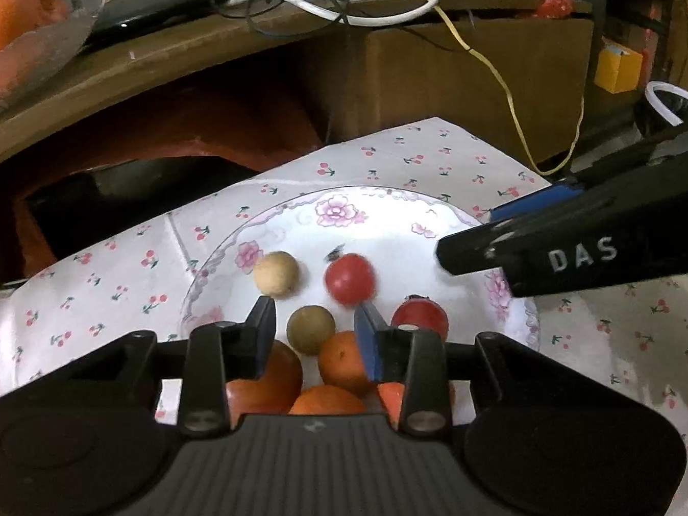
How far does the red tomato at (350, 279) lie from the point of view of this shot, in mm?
204 mm
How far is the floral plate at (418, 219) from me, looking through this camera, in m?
0.232 m
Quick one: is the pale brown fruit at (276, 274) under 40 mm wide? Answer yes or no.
yes
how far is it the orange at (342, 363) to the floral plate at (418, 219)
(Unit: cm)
11.0 cm
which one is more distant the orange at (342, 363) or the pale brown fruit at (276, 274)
the pale brown fruit
